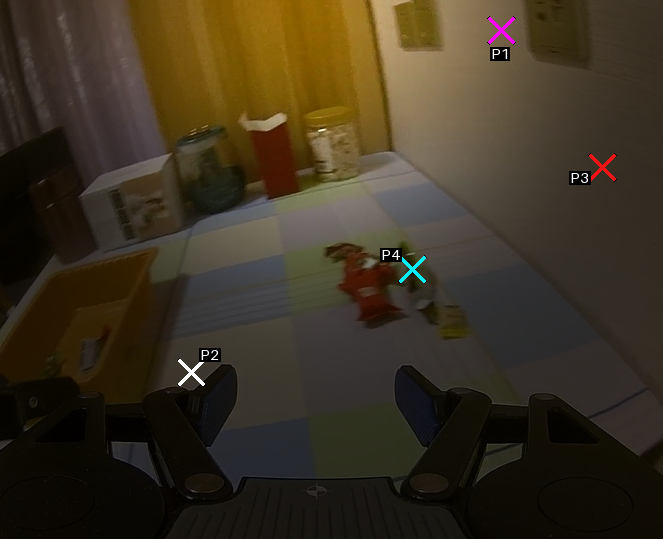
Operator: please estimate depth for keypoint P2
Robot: Maybe 15 inches.
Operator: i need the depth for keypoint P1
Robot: I'd say 13 inches.
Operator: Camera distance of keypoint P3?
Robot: Its depth is about 11 inches.
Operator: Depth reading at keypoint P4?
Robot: Maybe 16 inches.
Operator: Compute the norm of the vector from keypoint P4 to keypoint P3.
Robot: ~9 inches
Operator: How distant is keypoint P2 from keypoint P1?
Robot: They're about 20 inches apart.
